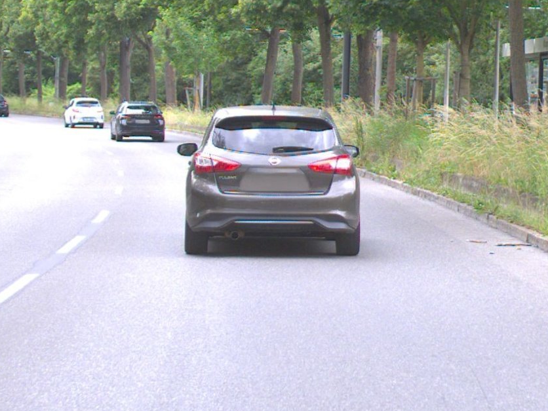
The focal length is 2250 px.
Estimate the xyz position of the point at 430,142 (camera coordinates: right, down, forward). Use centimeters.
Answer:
(301, -120, 4313)

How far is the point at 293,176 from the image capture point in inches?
847

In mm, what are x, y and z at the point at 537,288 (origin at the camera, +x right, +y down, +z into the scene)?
(2206, 694, 18750)

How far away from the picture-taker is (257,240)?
21762 millimetres

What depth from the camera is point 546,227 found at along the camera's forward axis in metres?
26.1

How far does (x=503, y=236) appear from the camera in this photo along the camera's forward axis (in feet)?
87.2

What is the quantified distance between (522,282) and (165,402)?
27.7 feet

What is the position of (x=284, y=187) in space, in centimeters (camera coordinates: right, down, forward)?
(10, -17, 2165)

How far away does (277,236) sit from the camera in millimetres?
22327

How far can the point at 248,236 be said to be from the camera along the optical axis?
21.7 m

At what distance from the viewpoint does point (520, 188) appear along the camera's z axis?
31.4m

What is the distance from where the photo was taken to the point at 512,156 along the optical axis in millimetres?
34848

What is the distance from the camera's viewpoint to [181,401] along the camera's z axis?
460 inches
